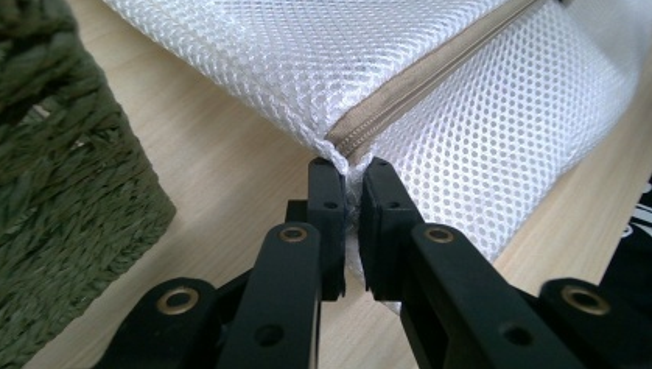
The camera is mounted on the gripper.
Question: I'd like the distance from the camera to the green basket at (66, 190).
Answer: 2.6 inches

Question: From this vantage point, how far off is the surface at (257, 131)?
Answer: 6.3 inches

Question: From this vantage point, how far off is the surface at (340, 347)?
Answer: 5.5 inches

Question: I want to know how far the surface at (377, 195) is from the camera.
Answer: 3.3 inches

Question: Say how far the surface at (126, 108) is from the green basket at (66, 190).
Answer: 3.8 inches

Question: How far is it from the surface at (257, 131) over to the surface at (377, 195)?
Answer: 3.6 inches

